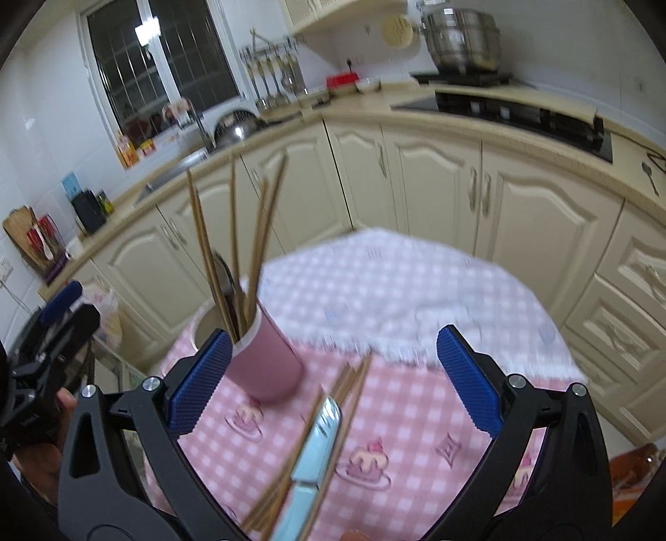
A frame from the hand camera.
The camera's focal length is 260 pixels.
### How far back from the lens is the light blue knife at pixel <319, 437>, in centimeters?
Roughly 20.8 centimeters

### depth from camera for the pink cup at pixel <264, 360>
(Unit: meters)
Roughly 0.220 meters

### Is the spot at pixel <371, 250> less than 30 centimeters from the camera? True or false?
False

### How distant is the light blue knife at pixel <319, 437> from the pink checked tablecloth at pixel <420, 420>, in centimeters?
Roughly 10.1 centimeters

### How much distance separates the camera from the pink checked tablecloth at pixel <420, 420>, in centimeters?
Roughly 20.4 centimeters

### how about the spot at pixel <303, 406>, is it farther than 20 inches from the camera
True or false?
False

